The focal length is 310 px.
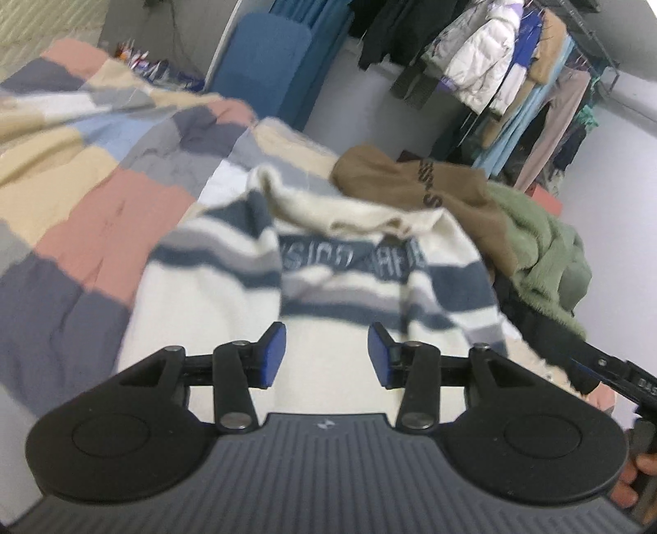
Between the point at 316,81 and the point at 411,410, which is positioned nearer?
the point at 411,410

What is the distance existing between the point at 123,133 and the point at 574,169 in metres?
2.683

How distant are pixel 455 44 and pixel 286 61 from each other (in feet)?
3.181

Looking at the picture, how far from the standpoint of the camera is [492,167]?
1634 millimetres

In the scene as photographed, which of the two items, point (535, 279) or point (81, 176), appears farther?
point (535, 279)

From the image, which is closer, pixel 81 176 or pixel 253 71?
pixel 81 176

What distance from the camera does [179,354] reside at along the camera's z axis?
0.091 meters

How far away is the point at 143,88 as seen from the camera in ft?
2.082

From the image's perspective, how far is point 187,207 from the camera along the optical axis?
454mm

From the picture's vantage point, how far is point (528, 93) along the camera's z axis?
4.060 feet

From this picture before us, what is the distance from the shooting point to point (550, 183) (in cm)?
179.8

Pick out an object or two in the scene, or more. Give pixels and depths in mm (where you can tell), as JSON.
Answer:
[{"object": "shared striped sweater", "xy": [230, 296]}, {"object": "patchwork-quilted bed", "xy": [82, 214], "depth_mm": 337}]

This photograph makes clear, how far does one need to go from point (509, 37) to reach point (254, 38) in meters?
1.328

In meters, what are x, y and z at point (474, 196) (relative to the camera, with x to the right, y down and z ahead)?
(0.353, -0.157, 0.675)

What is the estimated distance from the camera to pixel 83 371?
8.41 inches

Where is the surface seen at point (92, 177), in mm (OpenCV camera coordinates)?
(-388, -137, 386)

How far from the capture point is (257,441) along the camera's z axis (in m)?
0.054

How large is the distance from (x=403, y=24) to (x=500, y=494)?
1667 mm
